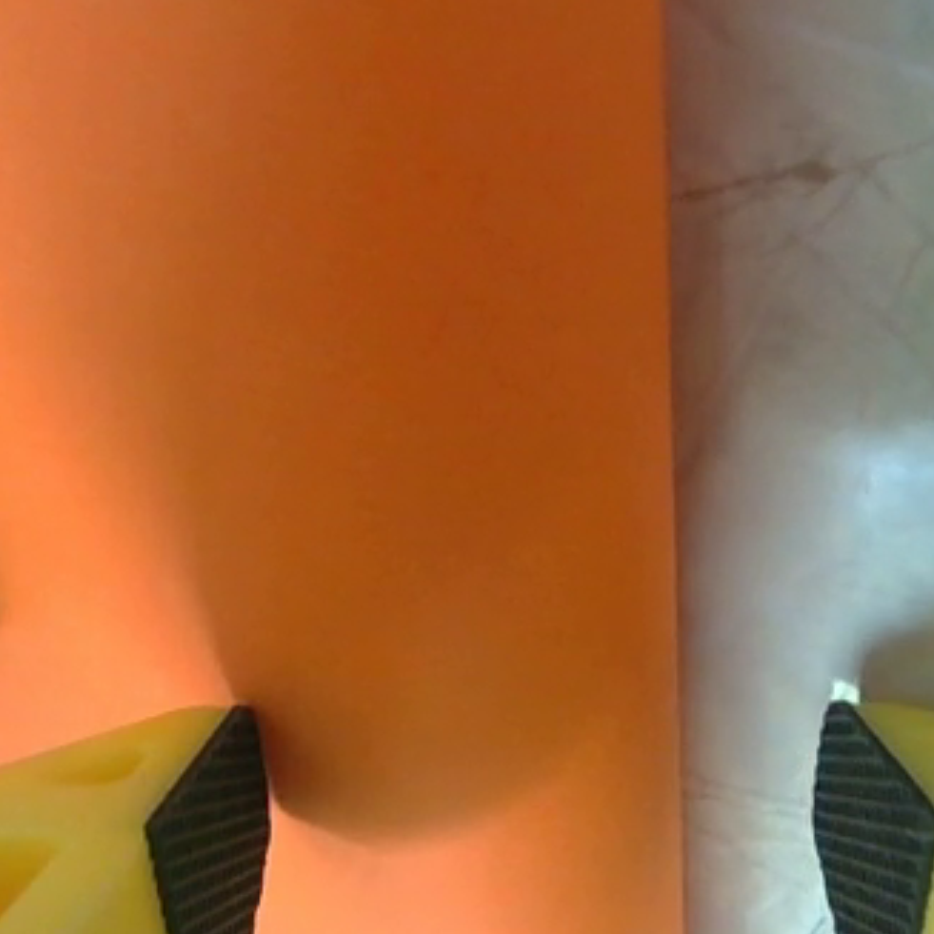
Prompt: With depth held fixed, what translation aligns the gripper with the orange sheet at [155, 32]? Use mm. Roughly is fine.
Response: left 27, up 57

Prompt: How far is the orange sheet in front of your fingers, counting only the direction they point? Use mm. Roughly is fine. Digits only.
Response: 11

